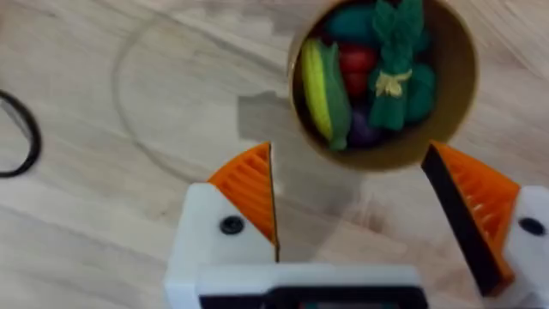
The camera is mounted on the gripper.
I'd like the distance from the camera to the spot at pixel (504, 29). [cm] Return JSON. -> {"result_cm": 32.0}
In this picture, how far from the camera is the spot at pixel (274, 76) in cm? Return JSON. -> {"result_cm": 33.0}
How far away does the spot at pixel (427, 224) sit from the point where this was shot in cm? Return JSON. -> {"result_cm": 36.3}
